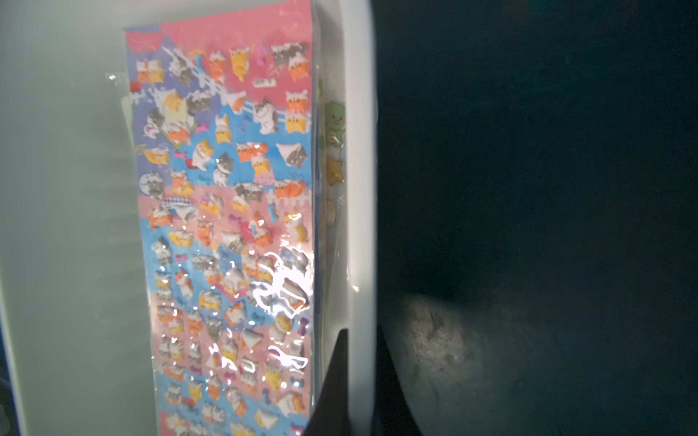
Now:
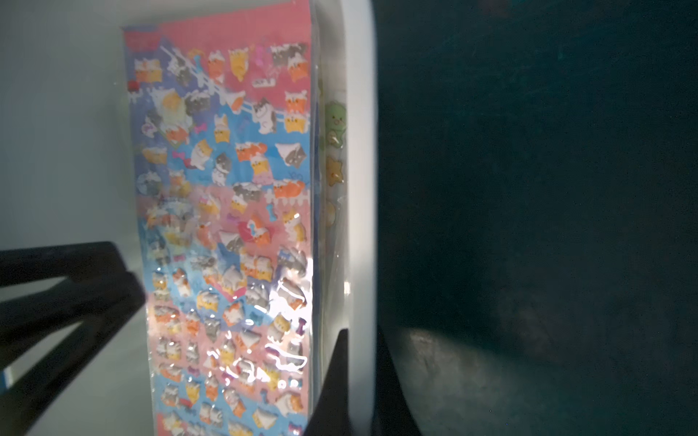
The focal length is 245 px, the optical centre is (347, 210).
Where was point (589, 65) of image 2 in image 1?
[591, 71]
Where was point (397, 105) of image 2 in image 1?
[422, 90]
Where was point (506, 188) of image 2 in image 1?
[512, 171]
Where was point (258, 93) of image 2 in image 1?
moved
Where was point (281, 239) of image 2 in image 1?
moved
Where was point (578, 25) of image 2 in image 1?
[585, 35]
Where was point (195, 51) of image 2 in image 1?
moved
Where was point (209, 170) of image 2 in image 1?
moved
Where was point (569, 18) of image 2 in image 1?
[578, 28]
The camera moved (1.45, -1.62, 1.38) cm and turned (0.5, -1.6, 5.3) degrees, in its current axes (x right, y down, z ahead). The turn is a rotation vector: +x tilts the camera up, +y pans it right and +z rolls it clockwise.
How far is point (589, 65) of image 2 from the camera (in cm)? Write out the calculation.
Same point in image 1: (591, 71)
Lens distortion: small, but non-square pixels can throw off triangulation
Depth ≈ 9.5 cm
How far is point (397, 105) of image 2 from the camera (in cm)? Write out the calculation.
Same point in image 1: (422, 90)
Lens distortion: small, but non-square pixels can throw off triangulation
Depth ≈ 12.1 cm
